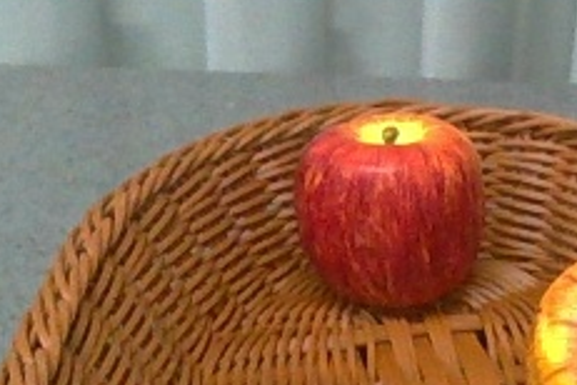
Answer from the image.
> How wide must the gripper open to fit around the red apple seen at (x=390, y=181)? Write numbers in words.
sixty-seven millimetres
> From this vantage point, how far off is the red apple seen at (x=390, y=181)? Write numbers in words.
three hundred thirty-eight millimetres
